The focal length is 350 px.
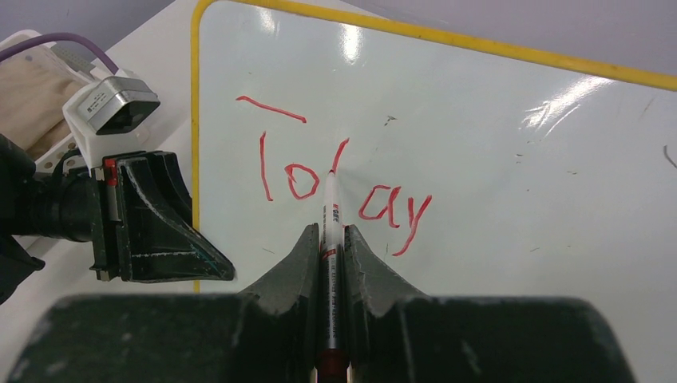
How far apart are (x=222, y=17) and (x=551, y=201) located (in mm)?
218

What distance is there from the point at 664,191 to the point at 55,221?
39.3 centimetres

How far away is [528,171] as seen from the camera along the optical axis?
0.181 meters

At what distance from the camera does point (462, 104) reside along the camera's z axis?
18.1 centimetres

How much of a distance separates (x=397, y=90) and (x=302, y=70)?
0.194ft

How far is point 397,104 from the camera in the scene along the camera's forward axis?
19.3 cm

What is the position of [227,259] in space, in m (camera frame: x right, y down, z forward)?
(-0.090, 0.056, 0.287)

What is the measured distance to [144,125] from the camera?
48.1 cm

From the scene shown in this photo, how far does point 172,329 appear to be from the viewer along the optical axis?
0.107ft

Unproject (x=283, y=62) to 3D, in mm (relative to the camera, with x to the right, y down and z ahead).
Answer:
(-32, -79, 208)

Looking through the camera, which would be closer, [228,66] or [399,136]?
[399,136]

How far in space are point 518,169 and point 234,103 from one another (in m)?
0.178

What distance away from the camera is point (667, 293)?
7.00 inches

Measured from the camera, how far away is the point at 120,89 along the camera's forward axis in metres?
0.245

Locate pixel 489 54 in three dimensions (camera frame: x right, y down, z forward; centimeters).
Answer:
(7.6, -6.8, 16.9)

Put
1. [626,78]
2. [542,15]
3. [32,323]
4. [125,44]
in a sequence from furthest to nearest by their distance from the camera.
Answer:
[125,44] > [542,15] > [32,323] > [626,78]

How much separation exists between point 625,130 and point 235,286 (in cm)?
28.1

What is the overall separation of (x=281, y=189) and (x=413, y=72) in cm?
11.7

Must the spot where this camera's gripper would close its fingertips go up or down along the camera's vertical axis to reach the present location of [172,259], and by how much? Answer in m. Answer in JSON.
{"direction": "down", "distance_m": 0.037}

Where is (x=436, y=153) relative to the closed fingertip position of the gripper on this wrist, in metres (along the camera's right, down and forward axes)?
(0.058, -0.039, 0.046)

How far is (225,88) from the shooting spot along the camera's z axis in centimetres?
22.9

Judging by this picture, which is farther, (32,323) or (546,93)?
(32,323)

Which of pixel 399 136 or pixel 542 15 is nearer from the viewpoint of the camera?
pixel 399 136

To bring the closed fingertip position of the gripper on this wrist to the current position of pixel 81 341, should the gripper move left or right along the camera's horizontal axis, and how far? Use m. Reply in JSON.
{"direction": "left", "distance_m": 0.022}

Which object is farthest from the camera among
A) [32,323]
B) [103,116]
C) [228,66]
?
[32,323]

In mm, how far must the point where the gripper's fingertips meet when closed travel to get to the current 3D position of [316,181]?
85

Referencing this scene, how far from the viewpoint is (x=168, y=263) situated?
0.278 meters
